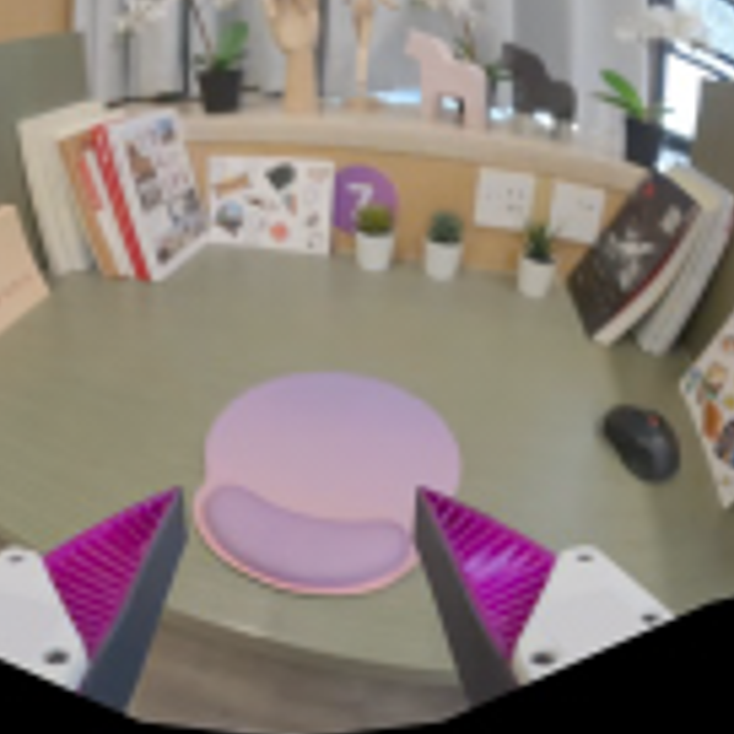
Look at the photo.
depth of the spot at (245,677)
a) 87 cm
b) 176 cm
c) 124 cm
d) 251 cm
a
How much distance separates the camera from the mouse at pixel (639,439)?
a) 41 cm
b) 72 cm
a
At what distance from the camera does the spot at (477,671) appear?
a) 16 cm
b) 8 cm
b
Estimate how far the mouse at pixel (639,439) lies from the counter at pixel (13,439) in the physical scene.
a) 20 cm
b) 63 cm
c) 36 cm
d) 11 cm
b
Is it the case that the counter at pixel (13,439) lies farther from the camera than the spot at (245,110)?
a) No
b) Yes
a
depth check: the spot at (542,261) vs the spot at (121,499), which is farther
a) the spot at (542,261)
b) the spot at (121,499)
a
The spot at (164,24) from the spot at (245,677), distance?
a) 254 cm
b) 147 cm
b
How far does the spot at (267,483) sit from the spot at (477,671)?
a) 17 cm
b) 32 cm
b
